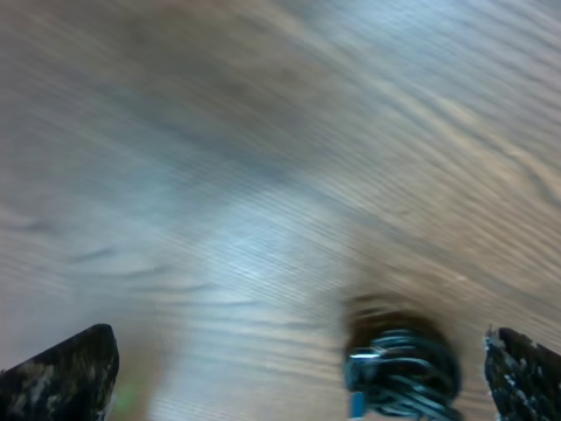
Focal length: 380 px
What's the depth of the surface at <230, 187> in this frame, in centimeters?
Maybe 20.8 cm.
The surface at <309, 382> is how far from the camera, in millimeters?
The camera is 294 mm from the surface at <309, 382>.
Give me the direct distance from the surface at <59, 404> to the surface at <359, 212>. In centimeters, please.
Somewhere around 16.8 cm.
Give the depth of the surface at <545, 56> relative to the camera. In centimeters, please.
Close to 17.1 cm.
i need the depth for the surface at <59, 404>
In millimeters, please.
Around 78 mm.
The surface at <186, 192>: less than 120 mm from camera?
nope
